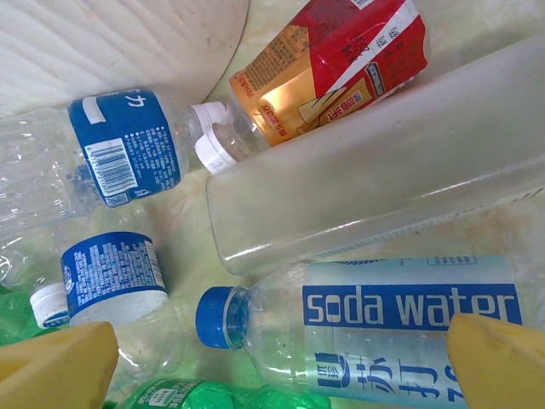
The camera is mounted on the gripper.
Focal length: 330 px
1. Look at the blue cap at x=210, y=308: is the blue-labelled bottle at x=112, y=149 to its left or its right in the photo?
left
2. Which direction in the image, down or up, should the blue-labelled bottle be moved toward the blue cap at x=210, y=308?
down
